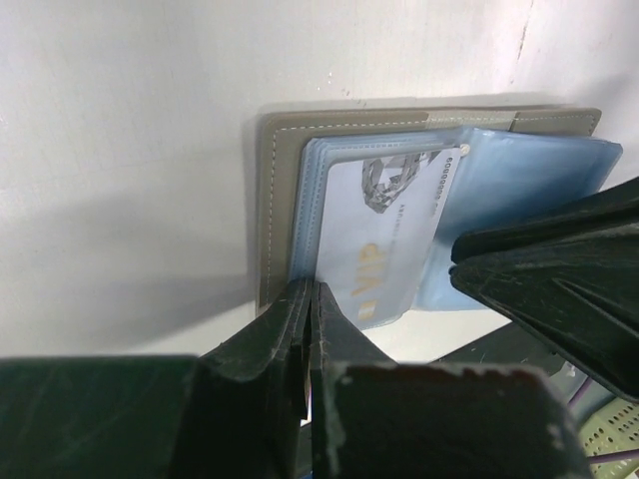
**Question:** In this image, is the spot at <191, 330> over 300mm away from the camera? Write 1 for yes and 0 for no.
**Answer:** 0

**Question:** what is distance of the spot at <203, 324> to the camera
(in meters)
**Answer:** 0.143m

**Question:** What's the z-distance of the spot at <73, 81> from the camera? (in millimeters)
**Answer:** 87mm

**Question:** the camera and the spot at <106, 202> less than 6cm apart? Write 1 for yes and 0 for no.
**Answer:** 0

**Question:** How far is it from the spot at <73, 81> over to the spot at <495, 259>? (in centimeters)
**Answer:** 14.3cm

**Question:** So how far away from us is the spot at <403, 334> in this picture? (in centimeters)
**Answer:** 22.0cm

